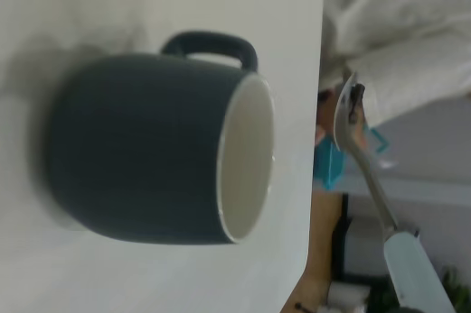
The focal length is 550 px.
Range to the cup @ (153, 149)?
About 23.8cm
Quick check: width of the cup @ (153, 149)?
About 11.8cm
